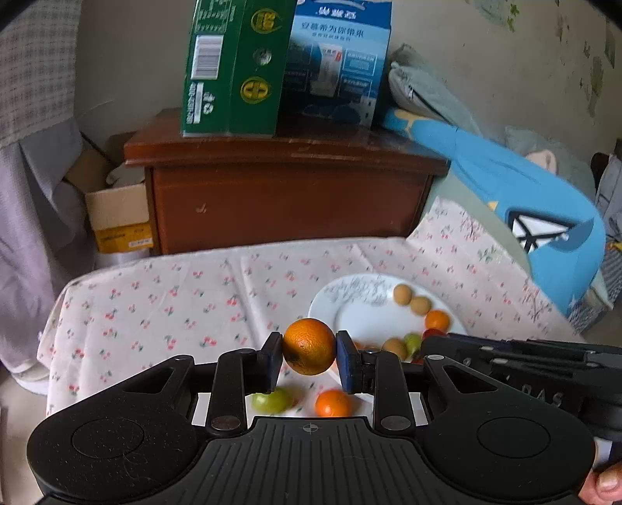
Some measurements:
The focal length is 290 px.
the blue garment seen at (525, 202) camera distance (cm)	31.6
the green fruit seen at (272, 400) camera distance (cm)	22.5
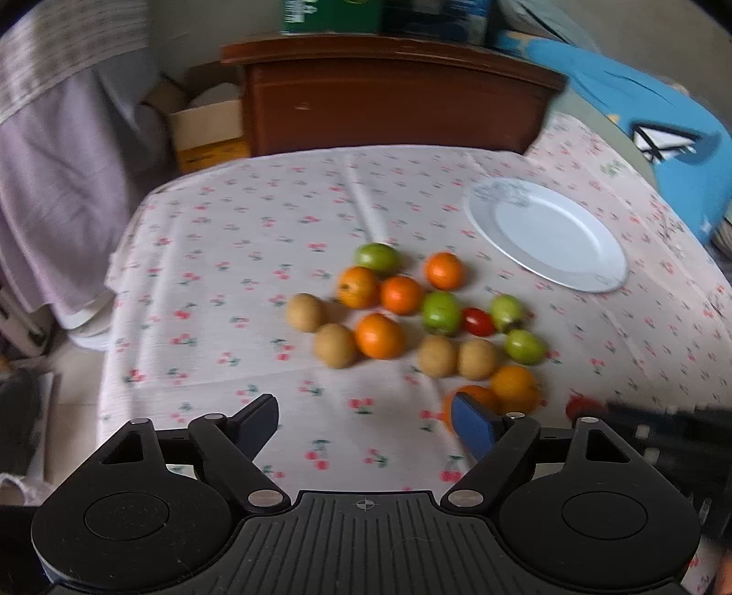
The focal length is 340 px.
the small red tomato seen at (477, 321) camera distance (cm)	23.7
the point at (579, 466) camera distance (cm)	6.4
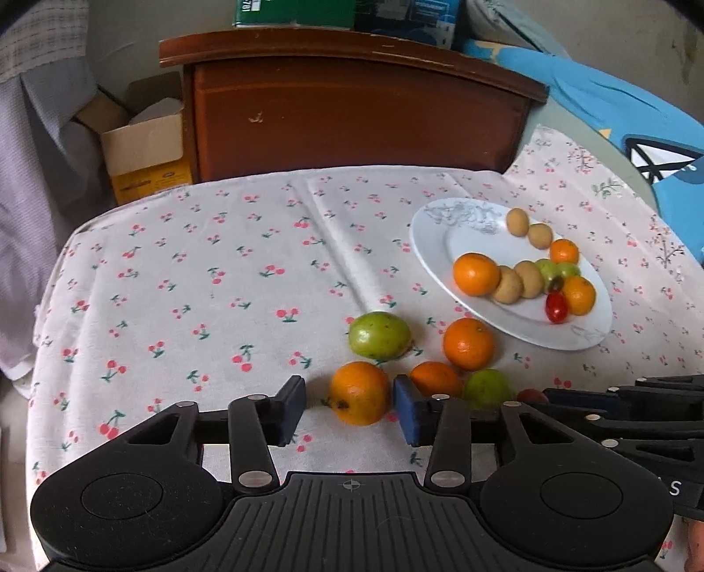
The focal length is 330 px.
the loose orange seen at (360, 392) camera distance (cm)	14.7
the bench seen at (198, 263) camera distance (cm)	22.8
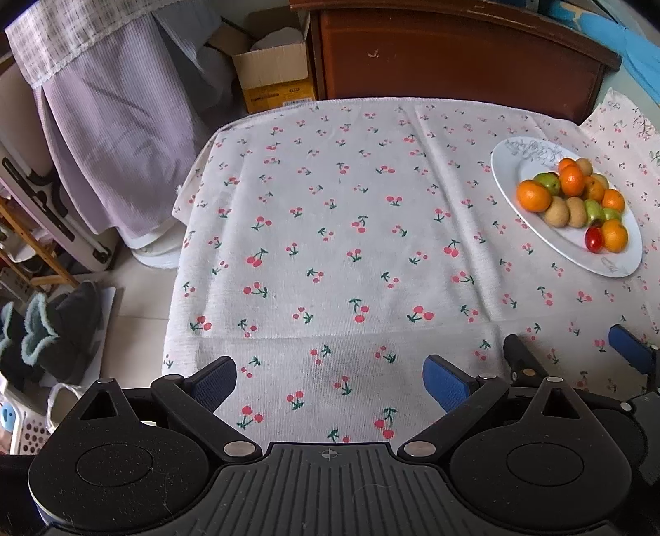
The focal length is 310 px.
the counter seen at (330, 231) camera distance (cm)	24.5
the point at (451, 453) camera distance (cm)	6.1
